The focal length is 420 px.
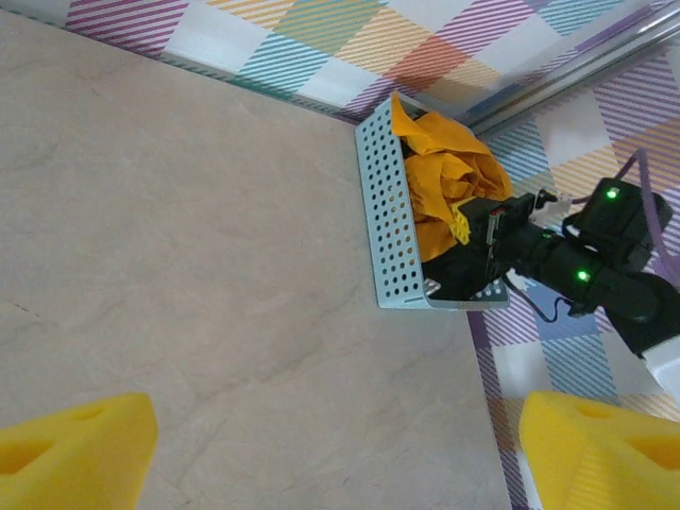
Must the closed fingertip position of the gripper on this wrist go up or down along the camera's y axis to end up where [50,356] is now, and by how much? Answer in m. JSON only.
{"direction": "down", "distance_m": 0.039}

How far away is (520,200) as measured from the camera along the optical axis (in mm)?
487

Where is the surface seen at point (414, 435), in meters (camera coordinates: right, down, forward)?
(0.104, 0.230, 0.534)

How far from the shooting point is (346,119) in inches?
25.04

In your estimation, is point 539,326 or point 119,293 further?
point 539,326

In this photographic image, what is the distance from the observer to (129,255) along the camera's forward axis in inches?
14.25

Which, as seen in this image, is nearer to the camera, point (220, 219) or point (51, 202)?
point (51, 202)

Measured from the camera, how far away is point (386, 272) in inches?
21.35

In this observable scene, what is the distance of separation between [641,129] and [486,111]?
22.5cm

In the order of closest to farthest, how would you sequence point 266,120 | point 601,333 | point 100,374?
point 100,374
point 266,120
point 601,333

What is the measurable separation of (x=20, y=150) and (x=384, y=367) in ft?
1.428

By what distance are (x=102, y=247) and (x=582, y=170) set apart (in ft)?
2.125

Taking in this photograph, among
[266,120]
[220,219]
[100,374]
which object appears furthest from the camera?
[266,120]

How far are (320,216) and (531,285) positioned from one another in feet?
1.278

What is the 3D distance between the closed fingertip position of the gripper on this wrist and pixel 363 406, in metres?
0.424

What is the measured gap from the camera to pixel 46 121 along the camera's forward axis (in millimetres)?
346

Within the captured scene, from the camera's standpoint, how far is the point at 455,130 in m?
0.577

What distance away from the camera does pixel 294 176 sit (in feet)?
1.691

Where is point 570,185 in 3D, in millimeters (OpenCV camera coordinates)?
(365, -110, 641)

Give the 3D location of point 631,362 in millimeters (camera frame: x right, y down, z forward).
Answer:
(418, 150, 580)

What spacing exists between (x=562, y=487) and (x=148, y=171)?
0.404 meters

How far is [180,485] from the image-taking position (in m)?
0.339

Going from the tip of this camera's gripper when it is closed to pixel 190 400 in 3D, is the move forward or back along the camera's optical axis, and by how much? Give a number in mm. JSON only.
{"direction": "forward", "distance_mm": 271}

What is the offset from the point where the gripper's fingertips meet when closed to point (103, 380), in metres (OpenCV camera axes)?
(-0.181, 0.062, 0.231)

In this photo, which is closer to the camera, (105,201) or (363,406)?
(105,201)

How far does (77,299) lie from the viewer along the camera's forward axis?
32.7 centimetres

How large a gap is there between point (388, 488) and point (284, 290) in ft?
0.856
